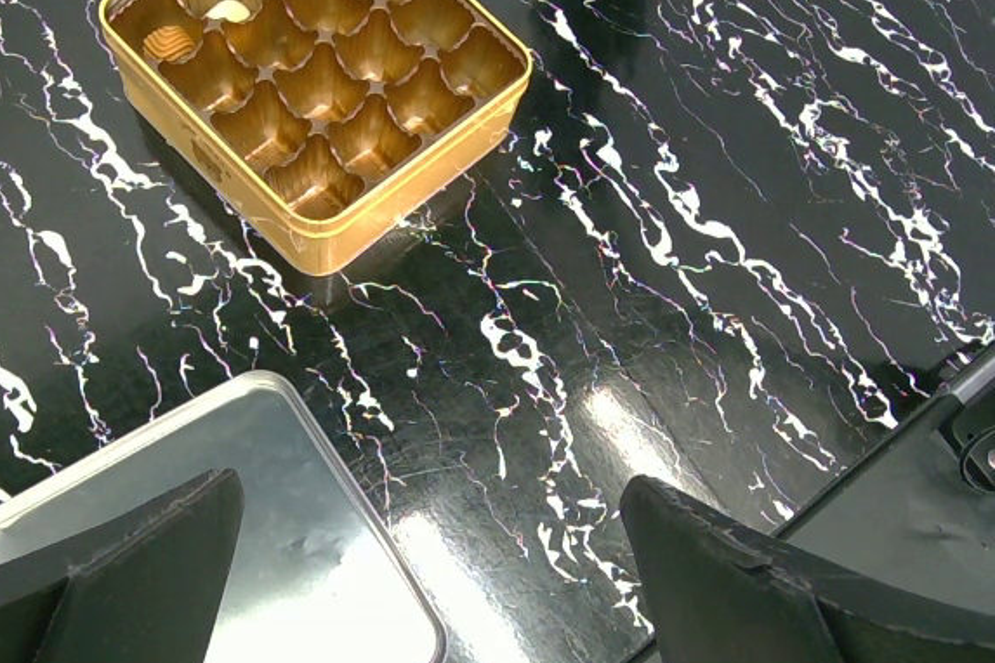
Tell me how far the end effector's fingertips are from the gold tin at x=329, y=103. 32.6 cm away.
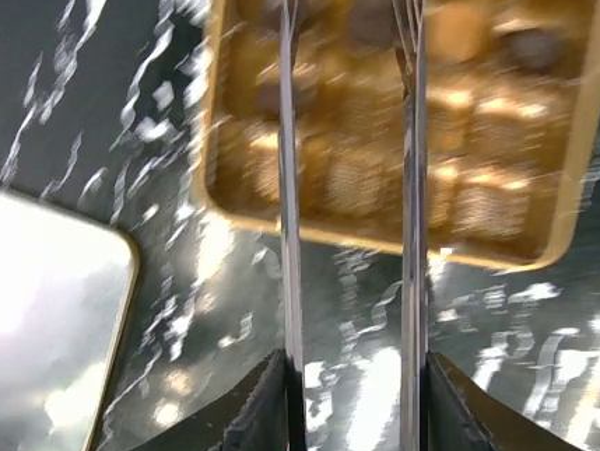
Tell me how far the end effector's fingertips are from the chocolate at x=371, y=17. 20.4 cm away.
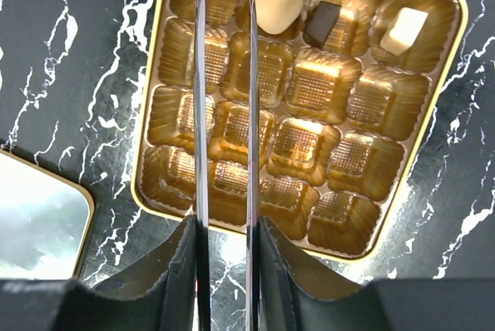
Tell me how far the end effector's fingertips are from the dark brown chocolate. 15.3 cm away.
